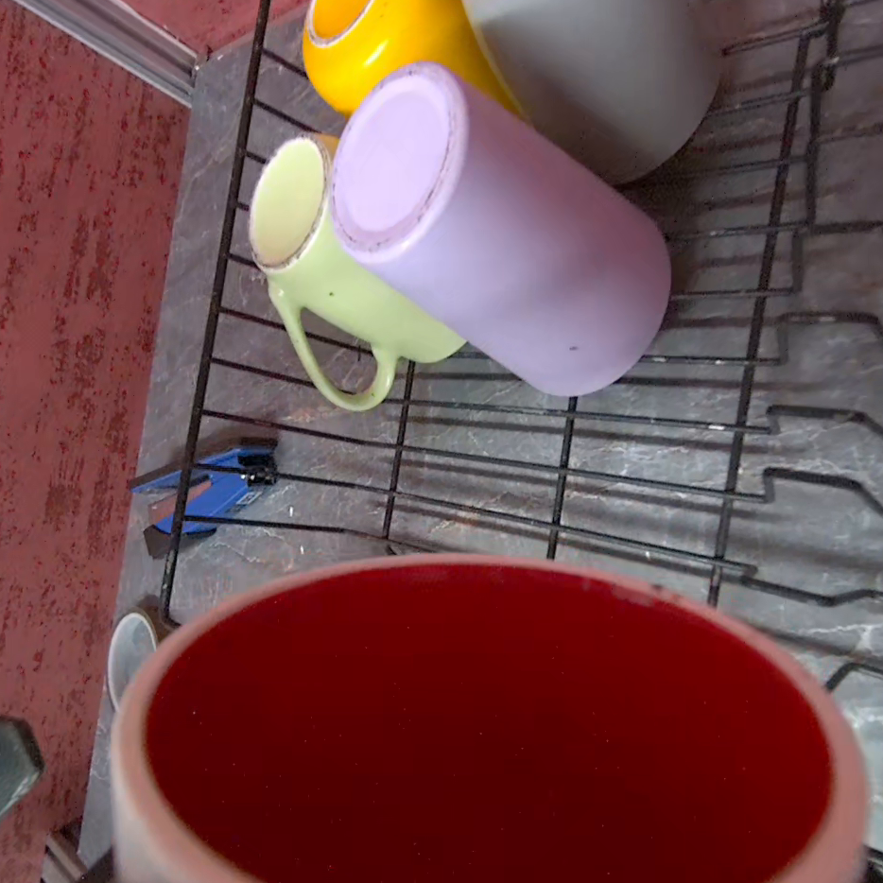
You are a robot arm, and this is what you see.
If a scanner swept across the photo starting from its left edge, which would it reach first, the lilac tumbler or the yellow mug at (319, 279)?
the yellow mug

If a caption for this image read 'the yellow mug is on the right, the lilac tumbler is on the left', would the caption contain an error?
yes

